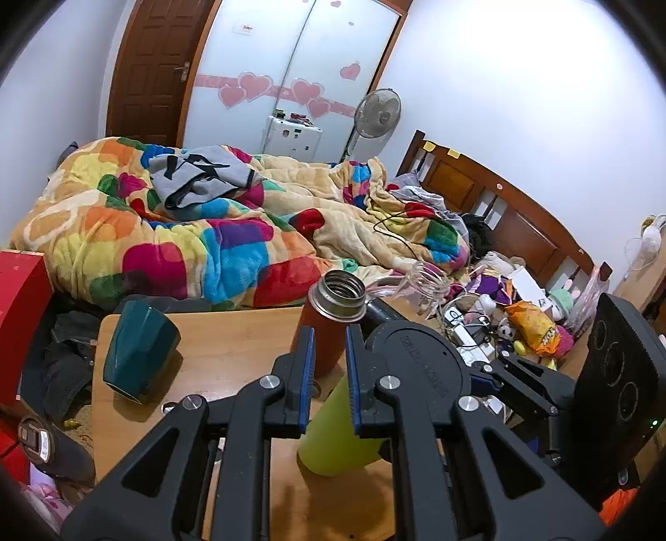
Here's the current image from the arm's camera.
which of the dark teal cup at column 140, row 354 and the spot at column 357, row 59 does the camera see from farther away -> the spot at column 357, row 59
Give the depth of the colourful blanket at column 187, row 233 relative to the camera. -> approximately 45.8 cm
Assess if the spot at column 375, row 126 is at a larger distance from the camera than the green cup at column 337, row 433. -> yes
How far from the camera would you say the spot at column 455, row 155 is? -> approximately 132.3 cm
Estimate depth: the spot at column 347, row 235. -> approximately 69.3 cm
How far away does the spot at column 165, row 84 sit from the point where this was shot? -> approximately 152.8 cm
